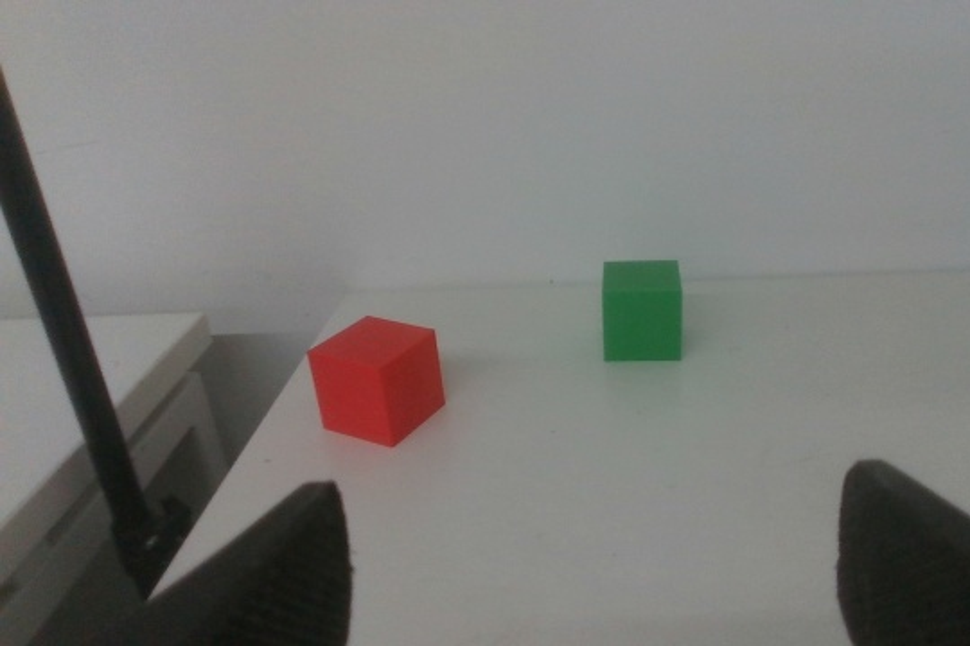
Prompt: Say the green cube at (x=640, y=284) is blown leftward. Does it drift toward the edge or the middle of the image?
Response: The middle.

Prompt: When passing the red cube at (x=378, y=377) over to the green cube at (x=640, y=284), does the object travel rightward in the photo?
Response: Yes.

